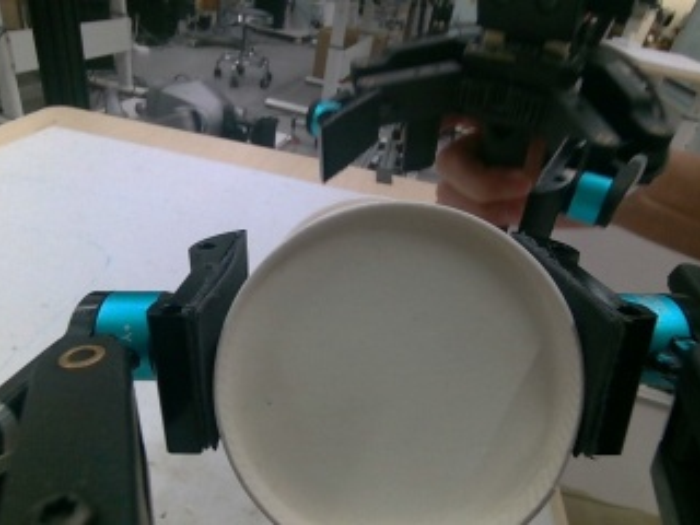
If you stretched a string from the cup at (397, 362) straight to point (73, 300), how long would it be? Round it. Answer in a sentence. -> They're about 30 cm apart.
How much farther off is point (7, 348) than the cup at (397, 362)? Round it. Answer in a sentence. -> Point (7, 348) sits 19 cm further back.
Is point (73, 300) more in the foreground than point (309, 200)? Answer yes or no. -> Yes.
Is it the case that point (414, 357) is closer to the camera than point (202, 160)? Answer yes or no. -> Yes.
